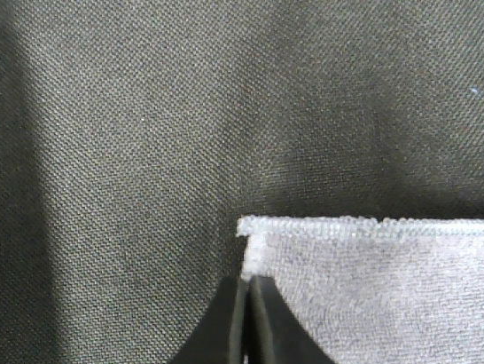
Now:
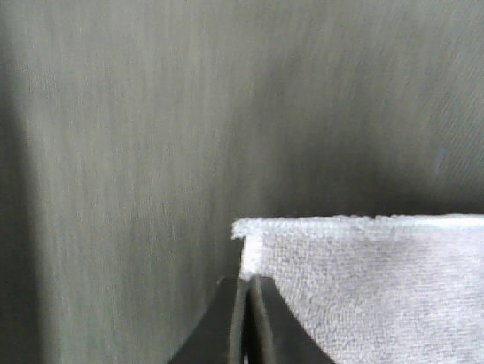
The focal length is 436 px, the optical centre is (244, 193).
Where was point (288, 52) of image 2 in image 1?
out of view
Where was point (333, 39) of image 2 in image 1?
out of view
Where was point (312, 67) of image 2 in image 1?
out of view
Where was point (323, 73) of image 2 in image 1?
out of view
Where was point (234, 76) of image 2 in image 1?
out of view
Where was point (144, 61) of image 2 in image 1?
out of view
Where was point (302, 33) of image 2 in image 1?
out of view
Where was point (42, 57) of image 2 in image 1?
out of view
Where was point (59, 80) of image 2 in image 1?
out of view
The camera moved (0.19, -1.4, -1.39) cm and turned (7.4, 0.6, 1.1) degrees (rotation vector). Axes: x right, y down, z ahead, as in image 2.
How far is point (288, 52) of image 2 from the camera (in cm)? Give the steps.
In image 1: out of view, so can't triangulate
Depth ~ 21.8 cm
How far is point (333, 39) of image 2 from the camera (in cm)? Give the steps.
In image 1: out of view, so can't triangulate
Depth ~ 21.7 cm
